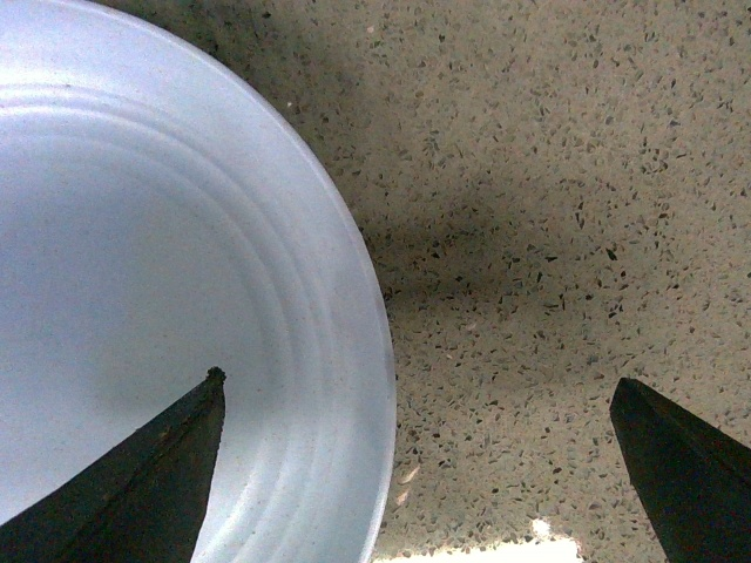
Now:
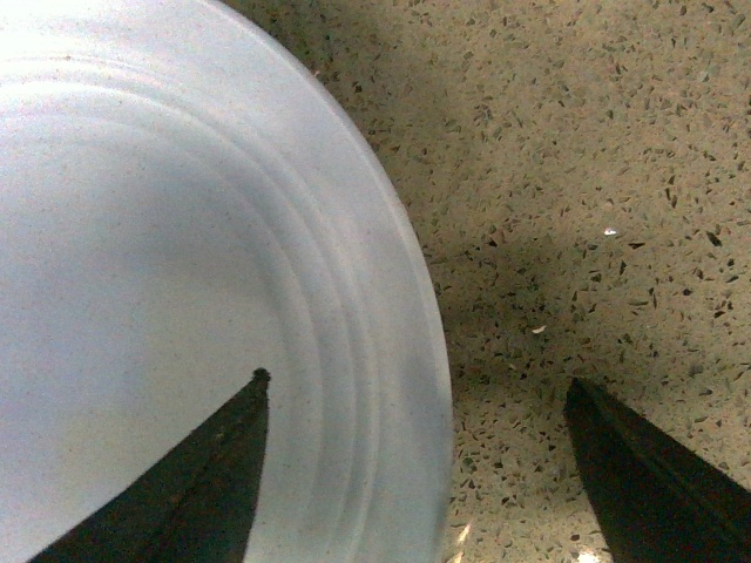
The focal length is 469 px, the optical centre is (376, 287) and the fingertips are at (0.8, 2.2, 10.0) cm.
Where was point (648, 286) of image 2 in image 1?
[559, 292]
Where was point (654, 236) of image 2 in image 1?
[565, 251]
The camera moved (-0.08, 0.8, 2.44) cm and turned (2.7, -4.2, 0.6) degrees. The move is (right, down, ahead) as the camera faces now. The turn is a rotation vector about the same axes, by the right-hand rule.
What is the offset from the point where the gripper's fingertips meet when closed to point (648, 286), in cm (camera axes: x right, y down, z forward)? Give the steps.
Match in image 1: (559, 292)
Lens distortion: small
Without the rotation = (559, 292) rotated by (-2.7, 4.2, -0.6) degrees = (600, 312)
Disparity in x = 600 - 648 = -48 px
Pixels from centre = 600 - 376 = 224 px
Depth = (focal length · move right - pixels from centre · move ahead) / disparity = (469 · (-0.08) - 224 · 2.44) / (-48) = (-37.52 - 546.56) / (-48) = -584.08 / (-48) = 12.2 cm
Right of the camera = (x - centre x) · depth / focal length = (648 - 376) · 12.2 / 469 = 7.1 cm
Down from the camera = (y - centre y) · depth / focal length = (286 - 287) · 12.2 / 469 = 0.0 cm
From the fingertips = (right, down, depth) - fingertips = (7.1, 0.0, 12.2) - (0.8, 2.2, 10.0) = (6.3, -2.2, 2.2) cm
Between the fingers? no
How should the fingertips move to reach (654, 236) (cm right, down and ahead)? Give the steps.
Match in image 1: (565, 251)
Lens distortion: small
Without the rotation = (565, 251) rotated by (-2.7, 4.2, -0.6) degrees = (605, 270)
Disparity in x = 605 - 654 = -49 px
Pixels from centre = 605 - 376 = 229 px
Depth = (focal length · move right - pixels from centre · move ahead) / disparity = (469 · (-0.08) - 229 · 2.44) / (-49) = (-37.52 - 558.76) / (-49) = -596.28 / (-49) = 12.2 cm
Right of the camera = (x - centre x) · depth / focal length = (654 - 376) · 12.2 / 469 = 7.2 cm
Down from the camera = (y - centre y) · depth / focal length = (236 - 287) · 12.2 / 469 = -1.3 cm
From the fingertips = (right, down, depth) - fingertips = (7.2, -1.3, 12.2) - (0.8, 2.2, 10.0) = (6.4, -3.5, 2.2) cm
Between the fingers? no
